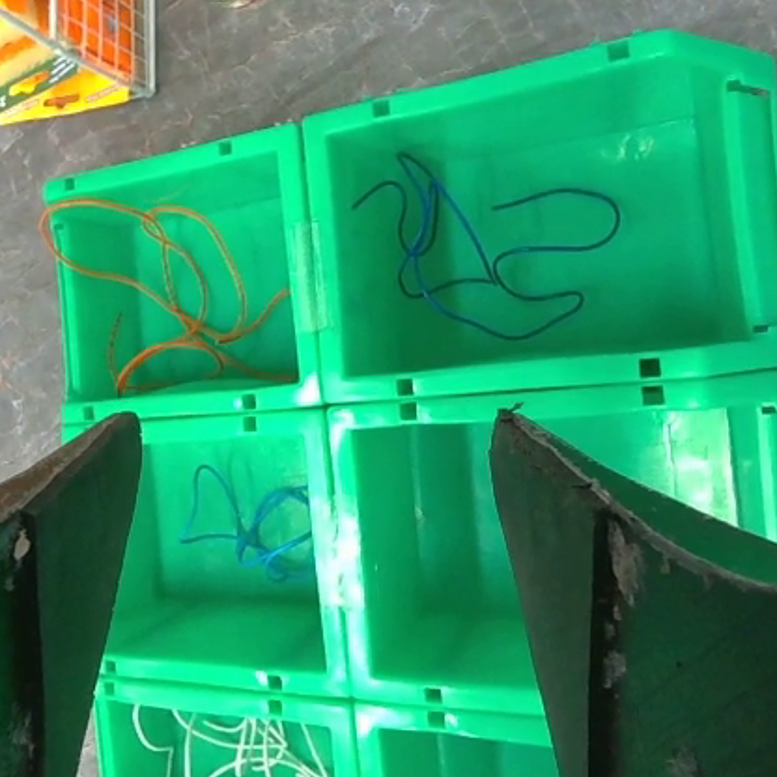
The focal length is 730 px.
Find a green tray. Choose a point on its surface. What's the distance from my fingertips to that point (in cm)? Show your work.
Where the fingertips would meet: pixel (312, 432), depth ~ 14.9 cm
Green tray: pixel (660, 122), depth ~ 31.6 cm
Forward = object depth - fingertip depth = 31.6 - 14.9 = 16.7 cm
Right of the fingertips ~ 14.9 cm
Down from the fingertips ~ -11.4 cm
Total distance = sqrt(forward**2 + right**2 + down**2) = sqrt(16.7**2 + 14.9**2 + (-11.4)**2) = 25.1 cm
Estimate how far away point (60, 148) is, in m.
0.46
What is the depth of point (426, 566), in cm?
34.8
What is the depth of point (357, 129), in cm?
29.4
